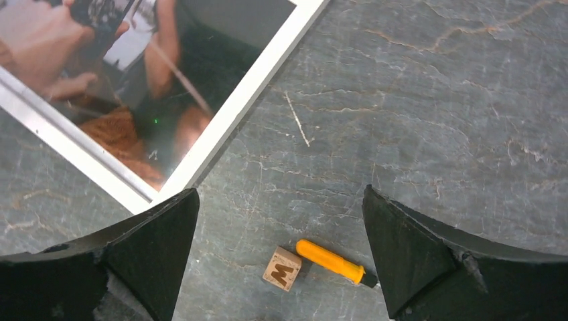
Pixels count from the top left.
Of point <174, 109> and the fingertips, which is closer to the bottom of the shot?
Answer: the fingertips
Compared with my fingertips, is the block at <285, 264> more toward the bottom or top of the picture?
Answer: bottom
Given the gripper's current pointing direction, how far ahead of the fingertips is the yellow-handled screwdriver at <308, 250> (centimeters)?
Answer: 3.8 cm
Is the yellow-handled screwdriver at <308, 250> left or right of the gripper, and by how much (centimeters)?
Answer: 2.9 cm right
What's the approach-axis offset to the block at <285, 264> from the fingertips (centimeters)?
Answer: 2.1 cm
